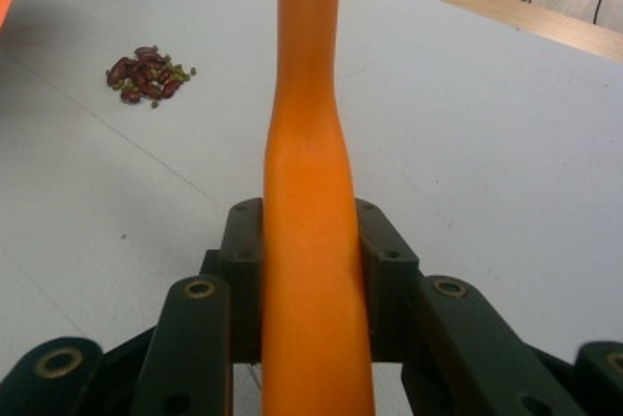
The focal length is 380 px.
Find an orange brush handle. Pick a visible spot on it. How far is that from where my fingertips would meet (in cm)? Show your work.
Where the fingertips would meet: pixel (297, 236), depth ≈ 11.2 cm
Orange brush handle: pixel (317, 375), depth ≈ 7.1 cm
Forward = object depth - fingertip depth = 7.1 - 11.2 = -4.1 cm
Right of the fingertips ≈ 0.1 cm
Down from the fingertips ≈ 2.3 cm
Straight-line distance = √(forward² + right² + down²) = √((-4.1)² + 0.1² + 2.3²) = 4.7 cm
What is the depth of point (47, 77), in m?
0.269
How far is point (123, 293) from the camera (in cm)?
18.1
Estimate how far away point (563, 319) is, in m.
0.179
